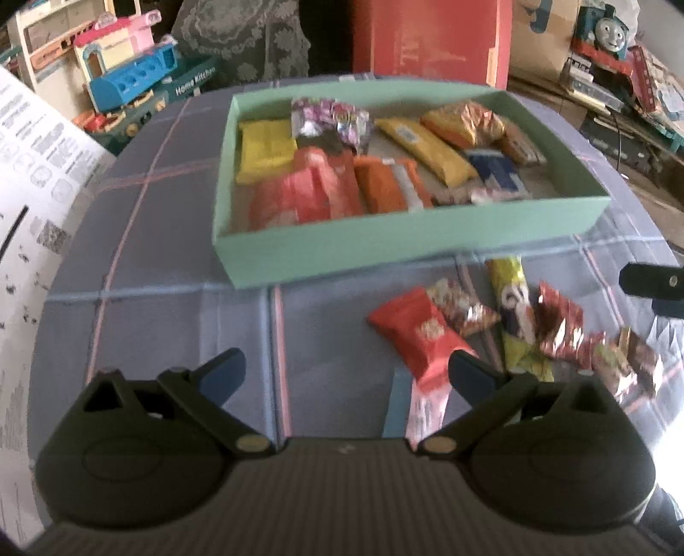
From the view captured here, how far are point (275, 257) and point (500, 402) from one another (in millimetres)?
174

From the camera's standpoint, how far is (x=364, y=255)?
0.773ft

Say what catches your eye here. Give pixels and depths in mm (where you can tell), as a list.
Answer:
- shiny red pack (560, 324): 197 mm
- mint green box (384, 252): 238 mm
- yellow pack (513, 308): 213 mm
- toy train (606, 30)
- white instruction sheet (30, 180)

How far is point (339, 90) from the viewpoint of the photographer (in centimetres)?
34.4

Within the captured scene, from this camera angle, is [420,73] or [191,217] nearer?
[191,217]

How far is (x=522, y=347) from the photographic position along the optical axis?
7.84 inches

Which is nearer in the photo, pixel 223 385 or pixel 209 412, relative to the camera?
pixel 209 412

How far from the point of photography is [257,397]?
0.629ft

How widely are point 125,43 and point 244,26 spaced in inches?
14.23

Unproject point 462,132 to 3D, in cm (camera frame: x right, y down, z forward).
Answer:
(13.5, -16.2, 32.1)

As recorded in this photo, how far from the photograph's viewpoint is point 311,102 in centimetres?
31.4

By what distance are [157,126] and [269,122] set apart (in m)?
0.227

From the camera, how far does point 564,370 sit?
0.655 feet

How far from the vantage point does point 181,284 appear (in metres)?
0.237

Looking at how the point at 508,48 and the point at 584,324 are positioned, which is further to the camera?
the point at 508,48

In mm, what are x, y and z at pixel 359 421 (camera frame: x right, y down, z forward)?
(9, 93, 185)

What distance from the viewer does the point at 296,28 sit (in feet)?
2.277

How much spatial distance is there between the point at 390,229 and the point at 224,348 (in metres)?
0.143
